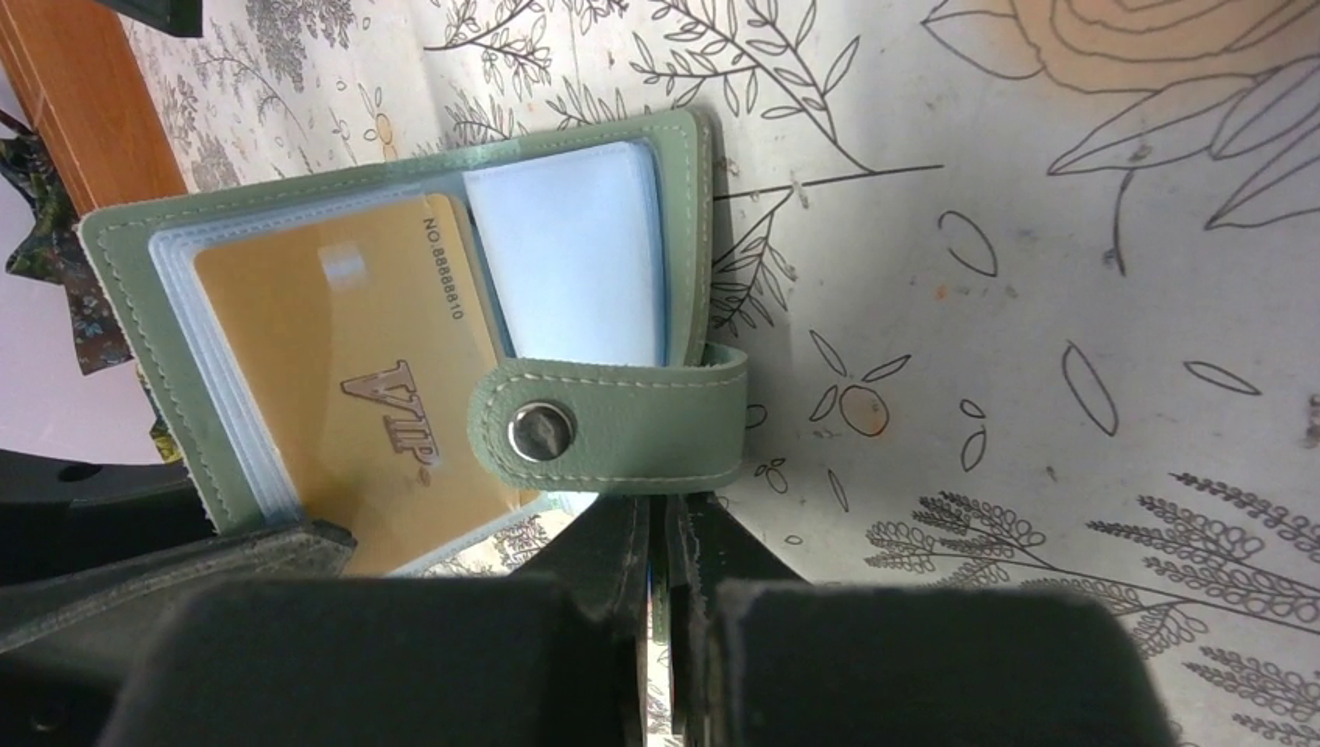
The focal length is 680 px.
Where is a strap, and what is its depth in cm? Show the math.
Pixel: (652, 420)
Edge pixels: (468, 427), (744, 416)
Size in the image = sqrt((744 - 468)^2 + (427 - 416)^2) = 276 px
Real size ≈ 4.4 cm
Depth = focal length * real size / size in the image = 680 * 4.4 / 276 = 10.8 cm
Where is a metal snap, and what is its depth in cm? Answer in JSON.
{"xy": [542, 424], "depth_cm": 10.5}
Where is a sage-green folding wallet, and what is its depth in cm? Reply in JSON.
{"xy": [584, 428], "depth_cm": 10.6}
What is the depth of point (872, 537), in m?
0.122
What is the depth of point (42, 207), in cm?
52.4
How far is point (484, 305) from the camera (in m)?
0.159
